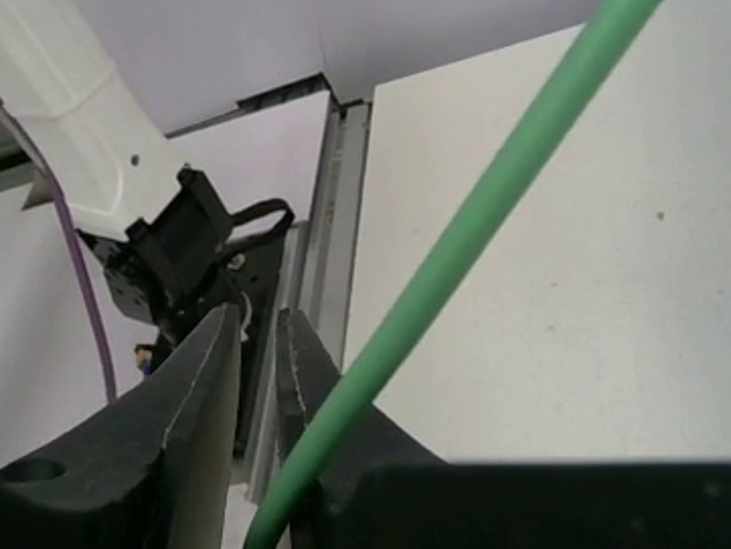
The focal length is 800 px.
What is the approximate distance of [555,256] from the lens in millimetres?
520

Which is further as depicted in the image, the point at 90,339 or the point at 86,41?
the point at 90,339

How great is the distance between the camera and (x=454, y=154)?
63.0 centimetres

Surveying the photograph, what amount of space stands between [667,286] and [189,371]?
41.4cm

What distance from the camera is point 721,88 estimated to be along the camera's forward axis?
56.8cm

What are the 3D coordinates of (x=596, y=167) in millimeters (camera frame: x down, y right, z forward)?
(-74, 158, 561)

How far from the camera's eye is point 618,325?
0.466 meters

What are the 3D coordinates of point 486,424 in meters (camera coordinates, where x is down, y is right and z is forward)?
(0.083, 0.066, 0.453)

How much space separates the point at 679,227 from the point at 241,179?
380 millimetres

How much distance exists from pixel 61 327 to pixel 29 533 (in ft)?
2.224

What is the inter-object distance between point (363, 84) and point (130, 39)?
0.776 feet

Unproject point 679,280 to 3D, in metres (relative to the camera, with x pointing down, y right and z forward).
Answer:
(0.003, 0.178, 0.471)

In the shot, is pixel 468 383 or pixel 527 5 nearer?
pixel 468 383

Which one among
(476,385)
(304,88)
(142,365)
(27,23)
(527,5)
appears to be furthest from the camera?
(304,88)

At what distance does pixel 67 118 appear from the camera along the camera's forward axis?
39.9 cm

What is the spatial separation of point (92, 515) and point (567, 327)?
1.486 feet

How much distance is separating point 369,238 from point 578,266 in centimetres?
16.1

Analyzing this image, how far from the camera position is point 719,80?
0.576m

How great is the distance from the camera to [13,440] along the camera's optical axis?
59.3cm

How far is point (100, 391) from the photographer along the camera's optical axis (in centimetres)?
59.4

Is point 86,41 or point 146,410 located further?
point 86,41

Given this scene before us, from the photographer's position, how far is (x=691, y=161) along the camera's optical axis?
0.532 metres

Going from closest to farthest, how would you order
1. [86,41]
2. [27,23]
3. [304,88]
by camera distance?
[27,23]
[86,41]
[304,88]
